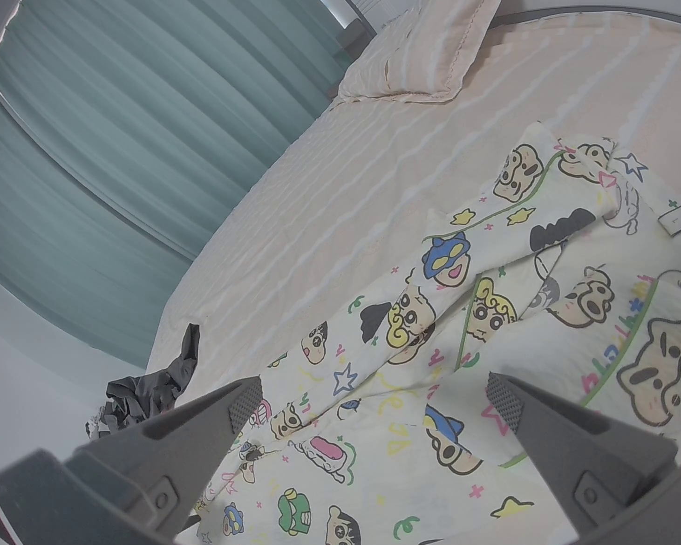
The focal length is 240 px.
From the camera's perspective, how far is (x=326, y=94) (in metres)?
1.27

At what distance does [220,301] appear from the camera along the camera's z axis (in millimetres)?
565

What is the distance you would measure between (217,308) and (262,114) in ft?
3.99

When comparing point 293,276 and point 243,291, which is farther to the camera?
point 243,291

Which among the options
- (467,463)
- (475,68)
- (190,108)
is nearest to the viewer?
(467,463)

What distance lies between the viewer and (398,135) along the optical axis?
0.37 meters

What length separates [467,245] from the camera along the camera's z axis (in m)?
0.16

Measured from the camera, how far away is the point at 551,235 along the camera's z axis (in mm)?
113

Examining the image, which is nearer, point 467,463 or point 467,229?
point 467,463

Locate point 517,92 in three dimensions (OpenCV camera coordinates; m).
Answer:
(0.238, -0.248, 0.225)

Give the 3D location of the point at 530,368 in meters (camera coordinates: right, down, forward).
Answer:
(0.085, 0.045, 0.085)

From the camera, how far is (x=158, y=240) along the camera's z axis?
1.45 m

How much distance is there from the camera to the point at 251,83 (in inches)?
43.63

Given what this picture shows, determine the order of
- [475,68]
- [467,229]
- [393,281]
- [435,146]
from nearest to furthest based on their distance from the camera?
[467,229]
[393,281]
[435,146]
[475,68]

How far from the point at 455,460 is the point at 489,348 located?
0.07m

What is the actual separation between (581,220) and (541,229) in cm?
2.7

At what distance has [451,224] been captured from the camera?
0.19 meters

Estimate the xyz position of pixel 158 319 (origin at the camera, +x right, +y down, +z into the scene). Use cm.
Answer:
(-150.7, 39.7, 173.8)

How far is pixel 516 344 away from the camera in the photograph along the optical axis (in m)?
0.09

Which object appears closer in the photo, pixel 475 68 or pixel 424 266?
pixel 424 266

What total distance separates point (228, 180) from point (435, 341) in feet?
5.18

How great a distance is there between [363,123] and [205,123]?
1167 mm

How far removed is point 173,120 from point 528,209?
65.97 inches
